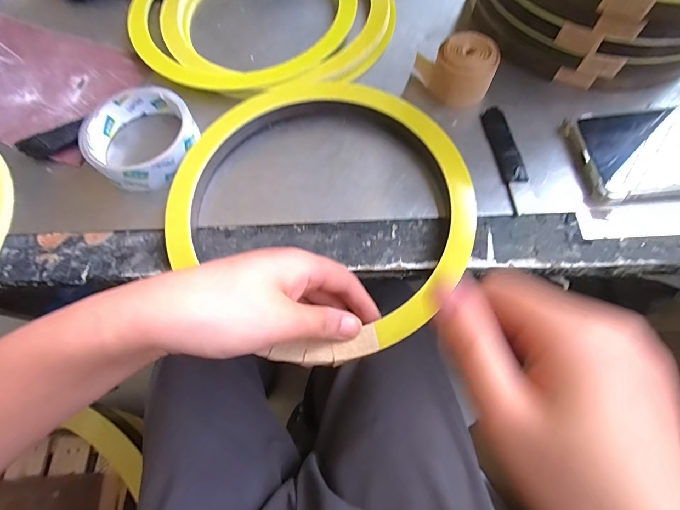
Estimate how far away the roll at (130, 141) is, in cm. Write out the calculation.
Endpoints: (171, 90), (108, 179)
Actual span: about 9.1 cm
Span in pixels = sqrt((171 - 108)^2 + (179 - 90)^2) = 109 px
Focal length: about 360 px
Distance = focal length * actual span / span in pixels = 360 * 9.1 / 109 = 30.1 cm
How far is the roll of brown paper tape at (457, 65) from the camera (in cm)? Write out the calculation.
Endpoints: (413, 64), (499, 64)
Actual span: about 7.4 cm
Span in pixels = 499 - 413 = 86 px
Distance = focal length * actual span / span in pixels = 360 * 7.4 / 86 = 31.0 cm
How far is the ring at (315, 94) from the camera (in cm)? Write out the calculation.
Endpoints: (164, 225), (476, 225)
Actual span: about 23.9 cm
Span in pixels = 476 - 164 = 312 px
Distance = focal length * actual span / span in pixels = 360 * 23.9 / 312 = 27.6 cm
